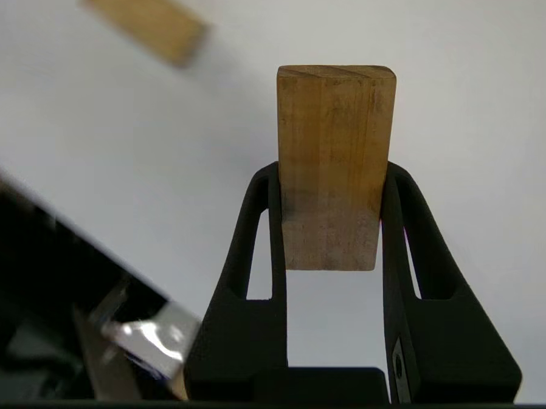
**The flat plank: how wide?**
I'd estimate 1.3 in.

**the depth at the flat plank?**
Approximately 4.6 in.

